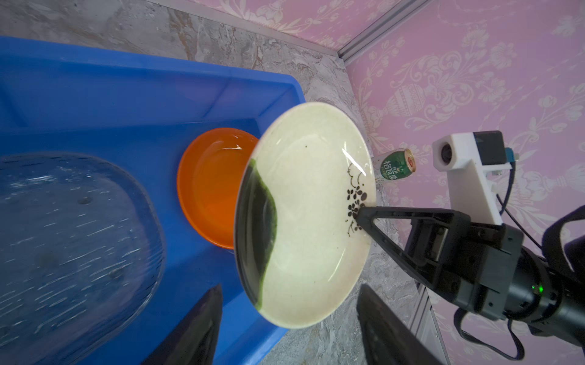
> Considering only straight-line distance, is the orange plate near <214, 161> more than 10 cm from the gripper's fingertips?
yes
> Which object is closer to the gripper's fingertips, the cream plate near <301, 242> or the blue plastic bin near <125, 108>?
the cream plate
